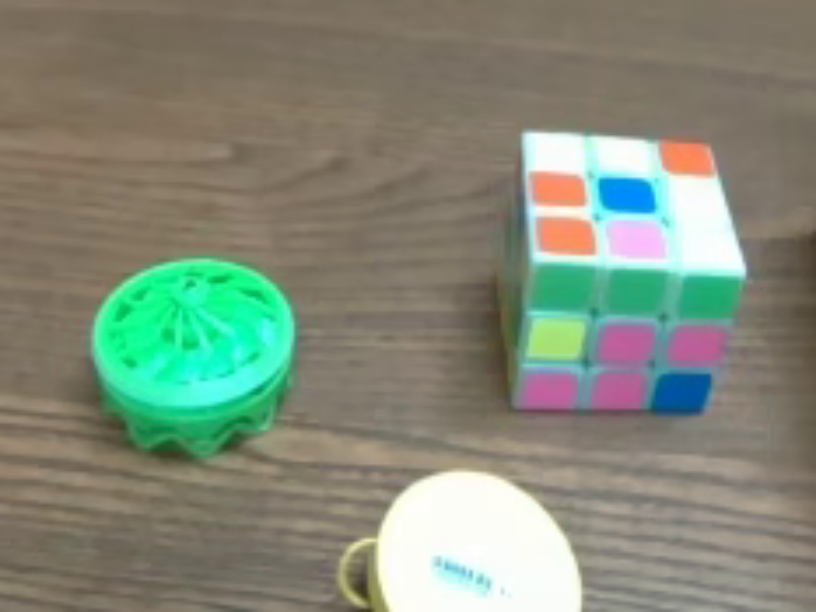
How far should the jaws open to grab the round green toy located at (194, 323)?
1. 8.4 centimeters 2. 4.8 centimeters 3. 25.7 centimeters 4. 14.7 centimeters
2.
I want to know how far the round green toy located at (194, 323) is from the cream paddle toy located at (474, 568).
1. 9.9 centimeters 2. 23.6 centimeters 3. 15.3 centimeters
1.
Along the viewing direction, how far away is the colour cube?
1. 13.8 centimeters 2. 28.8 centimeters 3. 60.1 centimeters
2.
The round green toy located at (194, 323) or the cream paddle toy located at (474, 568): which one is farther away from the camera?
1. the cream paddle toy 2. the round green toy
2.
